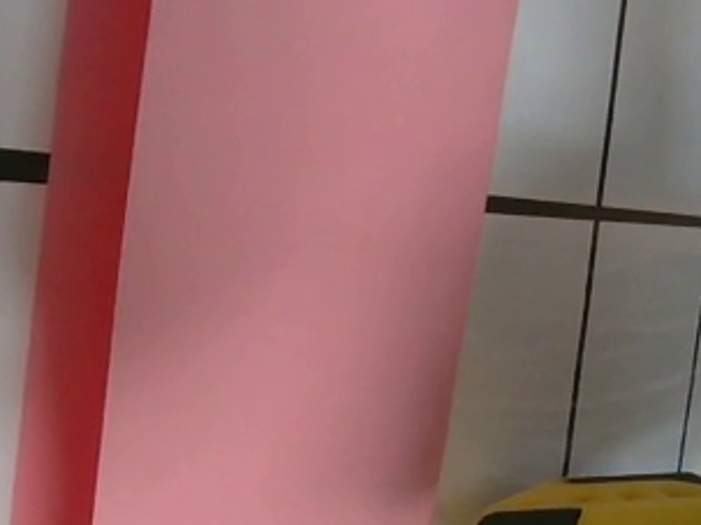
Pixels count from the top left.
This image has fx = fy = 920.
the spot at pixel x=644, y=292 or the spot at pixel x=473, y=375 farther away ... The spot at pixel x=644, y=292.
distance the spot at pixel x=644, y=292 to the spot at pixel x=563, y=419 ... 0.057 metres.
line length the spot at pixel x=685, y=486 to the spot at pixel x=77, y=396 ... 0.142 metres.
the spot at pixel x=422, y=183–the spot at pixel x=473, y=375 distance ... 0.055 metres.
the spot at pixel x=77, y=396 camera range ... 0.122 metres.
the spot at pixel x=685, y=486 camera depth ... 0.203 metres.
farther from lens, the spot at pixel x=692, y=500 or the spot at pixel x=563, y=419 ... The spot at pixel x=563, y=419.
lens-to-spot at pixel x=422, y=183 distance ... 0.172 metres.
